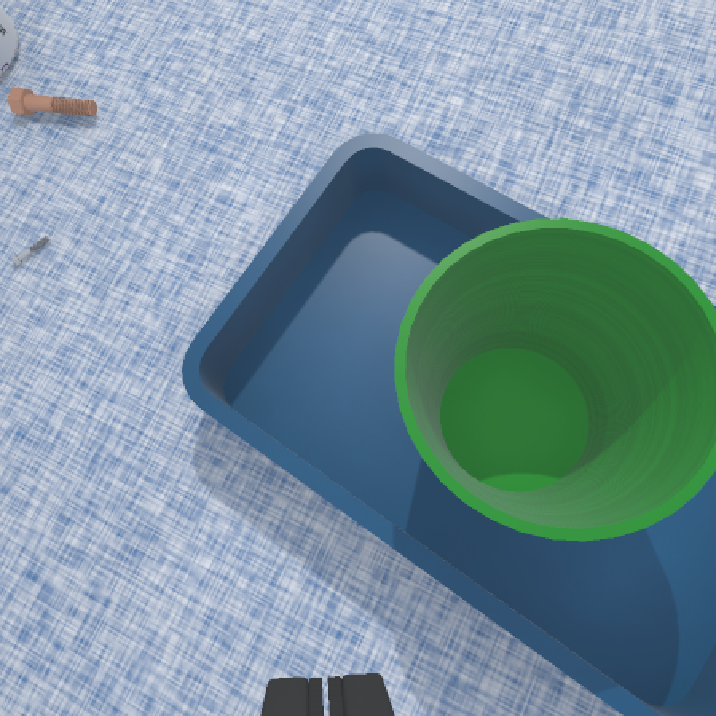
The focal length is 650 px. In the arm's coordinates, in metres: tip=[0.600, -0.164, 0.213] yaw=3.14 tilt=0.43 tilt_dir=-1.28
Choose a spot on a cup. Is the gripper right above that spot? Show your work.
Cup: at (566, 380)
Where the gripper would land: (367, 612)
Gap right in the image ≈ 0.086 m
Gap up in the image ≈ 0.083 m
Image right, in the arm's axes = (cos(yaw), sin(yaw)) = (cos(3.14), sin(3.14)) = (-1.000, 0.002)
Image up, in the arm's axes = (-sin(yaw), cos(yaw)) = (-0.002, -1.000)
Move = gap right × image right + gap up × image up = 0.086 × (-1.000, 0.002) + 0.083 × (-0.002, -1.000) = (-0.086, -0.083) m
Goal = tip + move = (0.600, -0.164) + (-0.086, -0.083) = (0.514, -0.247) m
Length of the move = √((-0.086)² + (-0.083)²) = 0.120 m
Lined up (within 0.02 m)? 0.120 ≥ 0.02, so no
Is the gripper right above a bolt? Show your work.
Bolt: at (29, 251)
Where the gripper would land: (367, 612)
Gap right in the image ≈ -0.149 m
Gap up in the image ≈ 0.165 m
Image right, in the arm's axes = (cos(yaw), sin(yaw)) = (cos(3.14), sin(3.14)) = (-1.000, 0.002)
Image up, in the arm's axes = (-sin(yaw), cos(yaw)) = (-0.002, -1.000)
Move = gap right × image right + gap up × image up = -0.149 × (-1.000, 0.002) + 0.165 × (-0.002, -1.000) = (0.149, -0.165) m
Goal = tip + move = (0.600, -0.164) + (0.149, -0.165) = (0.749, -0.329) m
Length of the move = √(0.149² + (-0.165)²) = 0.222 m
Lined up (within 0.02 m)? 0.222 ≥ 0.02, so no
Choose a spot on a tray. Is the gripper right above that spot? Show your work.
Tray: at (617, 603)
Where the gripper would land: (367, 612)
Gap right in the image ≈ 0.092 m
Gap up in the image ≈ 0.000 m
Image right, in the arm's axes = (cos(yaw), sin(yaw)) = (cos(3.14), sin(3.14)) = (-1.000, 0.002)
Image up, in the arm's axes = (-sin(yaw), cos(yaw)) = (-0.002, -1.000)
Move = gap right × image right + gap up × image up = 0.092 × (-1.000, 0.002) + 0.000 × (-0.002, -1.000) = (-0.092, 0.000) m
Goal = tip + move = (0.600, -0.164) + (-0.092, 0.000) = (0.508, -0.164) m
Length of the move = √((-0.092)² + 0.000²) = 0.092 m
Lined up (within 0.02 m)? 0.092 ≥ 0.02, so no
